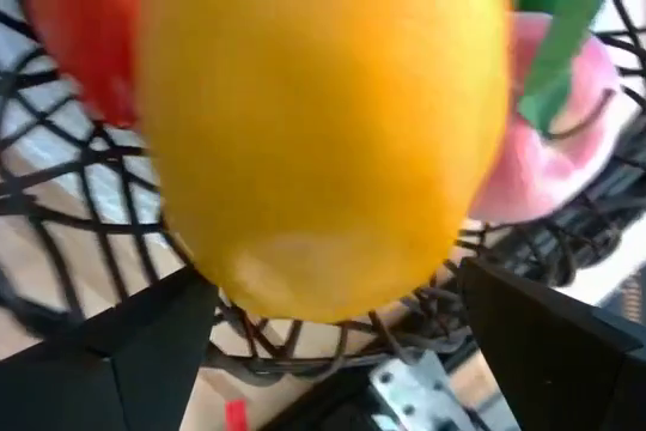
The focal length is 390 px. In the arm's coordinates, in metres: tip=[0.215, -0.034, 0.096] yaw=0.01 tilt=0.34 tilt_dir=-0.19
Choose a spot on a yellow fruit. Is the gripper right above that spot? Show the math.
Yellow fruit: pixel (325, 143)
Going straight down, the gripper lands at: (264, 172)
Offset right in the image ≈ -0.018 m (measured parallel to the ground, though from here the point appears right of the landing spot)
Offset up in the image ≈ 0.045 m
Image right, in the arm's axes = (cos(yaw), sin(yaw)) = (cos(0.01), sin(0.01)) = (1.000, 0.010)
Image up, in the arm's axes = (-sin(yaw), cos(yaw)) = (-0.010, 1.000)
Move = offset right × image right + offset up × image up = -0.018 × (1.000, 0.010) + 0.045 × (-0.010, 1.000) = (-0.018, 0.045) m
New position = tip + move = (0.215, -0.034) + (-0.018, 0.045) = (0.197, 0.011) m
Distance to move = √((-0.018)² + 0.045²) = 0.048 m
Lined up (within 0.02 m)? 0.048 ≥ 0.02, so no
